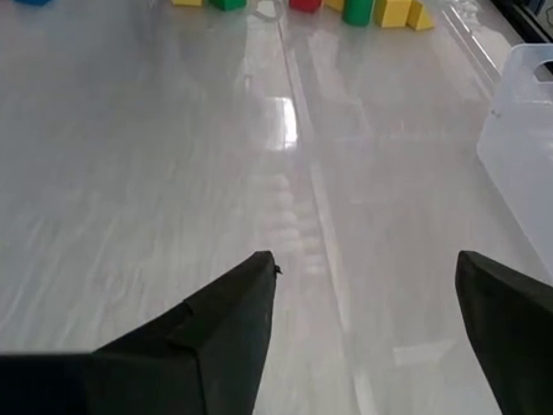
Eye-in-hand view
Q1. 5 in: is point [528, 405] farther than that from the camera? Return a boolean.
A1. False

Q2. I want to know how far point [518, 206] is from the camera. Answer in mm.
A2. 273 mm

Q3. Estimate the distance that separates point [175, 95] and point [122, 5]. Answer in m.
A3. 0.168 m

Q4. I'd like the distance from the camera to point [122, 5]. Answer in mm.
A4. 443 mm

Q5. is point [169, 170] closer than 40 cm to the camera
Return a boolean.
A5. True

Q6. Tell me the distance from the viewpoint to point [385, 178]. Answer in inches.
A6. 11.7 in

